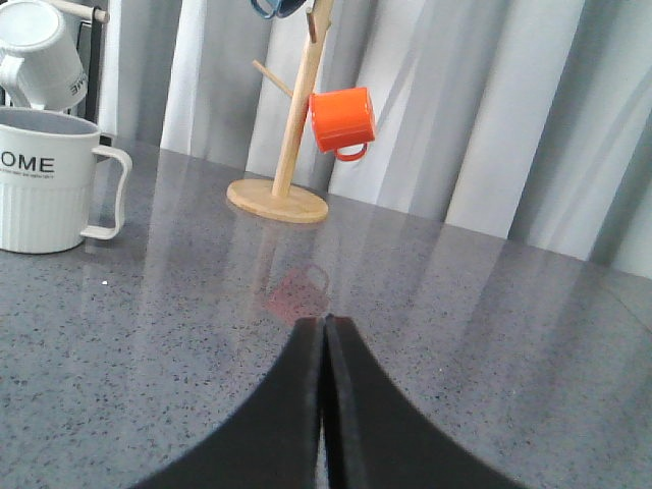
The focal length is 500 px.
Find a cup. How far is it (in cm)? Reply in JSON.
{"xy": [48, 148], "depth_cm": 35.6}
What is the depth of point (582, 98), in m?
0.69
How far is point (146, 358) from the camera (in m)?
0.31
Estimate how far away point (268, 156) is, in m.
0.77
